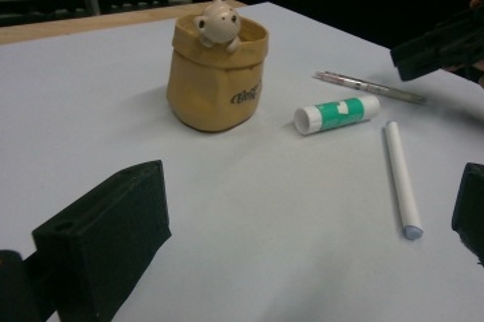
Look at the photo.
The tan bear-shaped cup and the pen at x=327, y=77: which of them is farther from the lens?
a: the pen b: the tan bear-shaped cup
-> a
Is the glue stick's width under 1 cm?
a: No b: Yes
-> a
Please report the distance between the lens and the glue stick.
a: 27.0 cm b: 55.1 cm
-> a
